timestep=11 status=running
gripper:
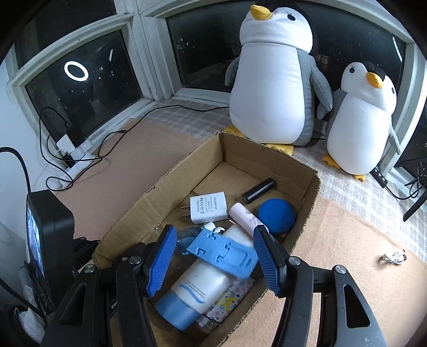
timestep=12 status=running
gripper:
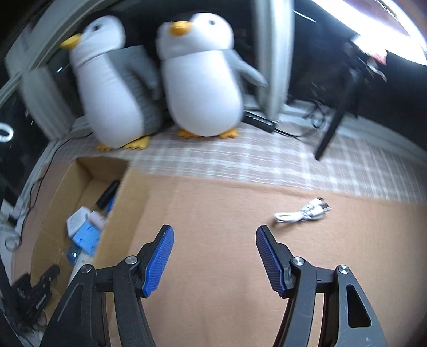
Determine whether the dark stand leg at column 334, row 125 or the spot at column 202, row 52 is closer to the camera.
the spot at column 202, row 52
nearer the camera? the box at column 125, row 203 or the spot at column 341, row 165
the box at column 125, row 203
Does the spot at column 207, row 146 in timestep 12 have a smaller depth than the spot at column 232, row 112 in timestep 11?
yes
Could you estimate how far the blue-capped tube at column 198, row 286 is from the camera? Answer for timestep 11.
14.6 cm
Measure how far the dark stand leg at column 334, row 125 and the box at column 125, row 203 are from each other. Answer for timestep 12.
30.2 cm
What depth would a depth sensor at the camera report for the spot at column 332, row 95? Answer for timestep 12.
18.4 cm
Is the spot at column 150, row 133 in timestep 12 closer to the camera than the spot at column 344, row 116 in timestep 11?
no
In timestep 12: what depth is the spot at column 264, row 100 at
27.2 cm
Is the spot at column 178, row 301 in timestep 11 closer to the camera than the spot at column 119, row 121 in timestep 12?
yes
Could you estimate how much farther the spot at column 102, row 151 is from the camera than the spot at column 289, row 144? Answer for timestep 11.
9.7 cm
